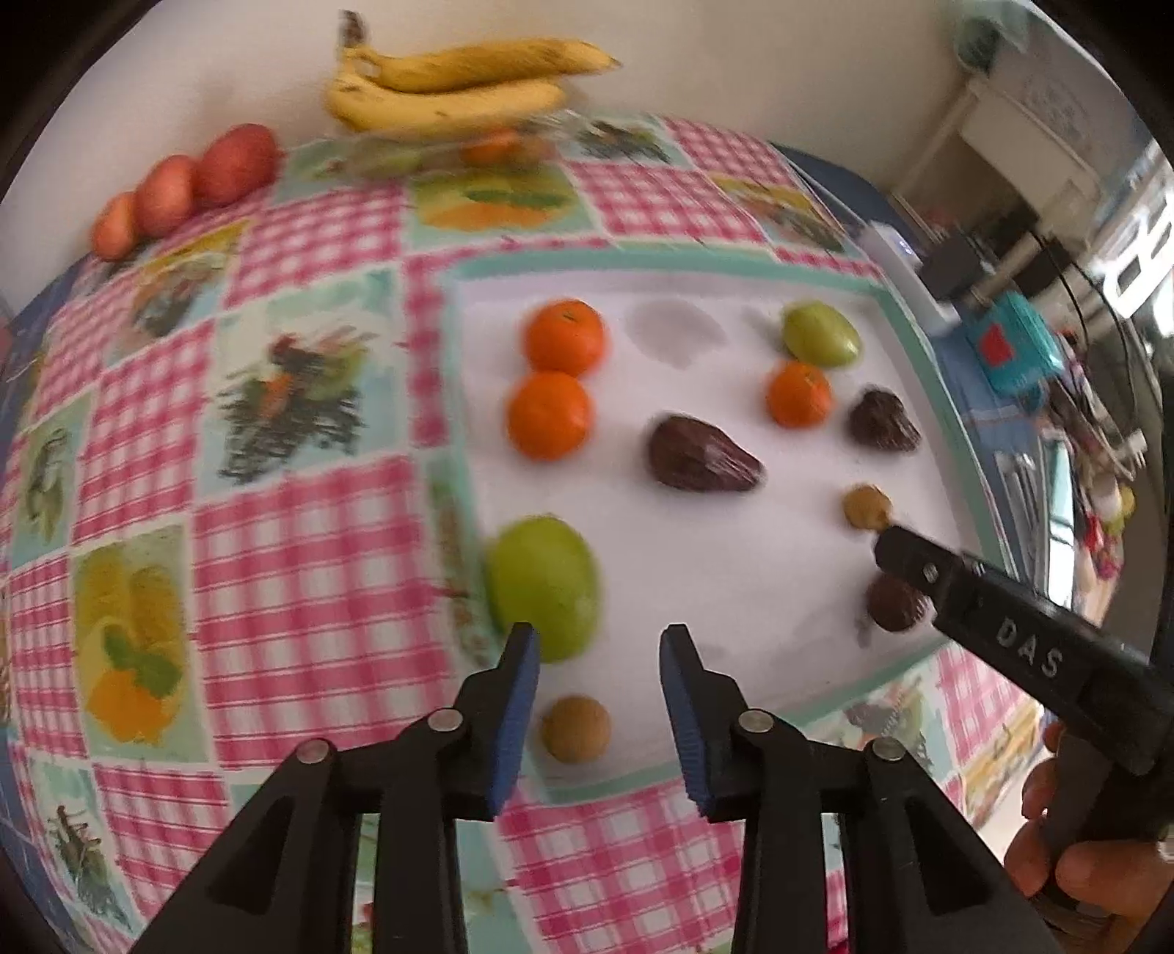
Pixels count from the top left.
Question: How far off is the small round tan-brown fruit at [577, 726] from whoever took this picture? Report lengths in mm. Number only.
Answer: 139

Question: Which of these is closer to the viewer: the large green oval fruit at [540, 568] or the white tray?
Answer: large green oval fruit

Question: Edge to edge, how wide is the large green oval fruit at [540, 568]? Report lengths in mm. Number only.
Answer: 33

